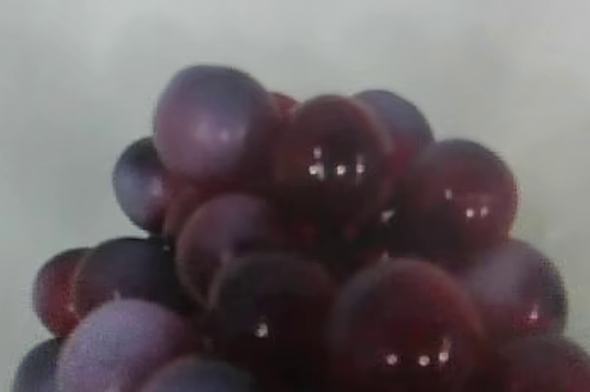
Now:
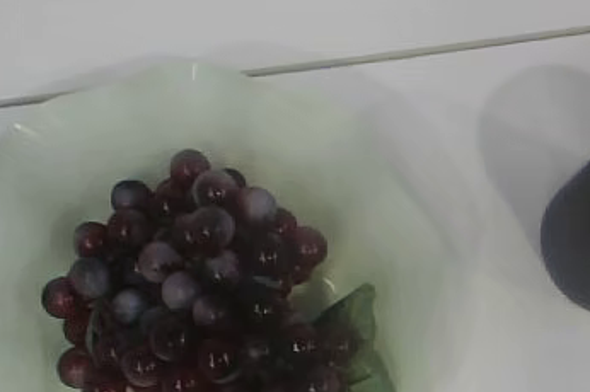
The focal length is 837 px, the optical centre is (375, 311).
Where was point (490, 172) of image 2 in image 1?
out of view
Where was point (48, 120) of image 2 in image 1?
out of view
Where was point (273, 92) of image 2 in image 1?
out of view
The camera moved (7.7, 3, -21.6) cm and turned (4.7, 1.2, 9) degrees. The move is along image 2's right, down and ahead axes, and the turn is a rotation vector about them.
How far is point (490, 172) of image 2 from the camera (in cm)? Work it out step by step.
Same point in image 1: out of view, so can't triangulate
Depth ≈ 44.3 cm
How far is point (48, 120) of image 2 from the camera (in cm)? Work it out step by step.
Same point in image 1: out of view, so can't triangulate
Depth ≈ 36.3 cm
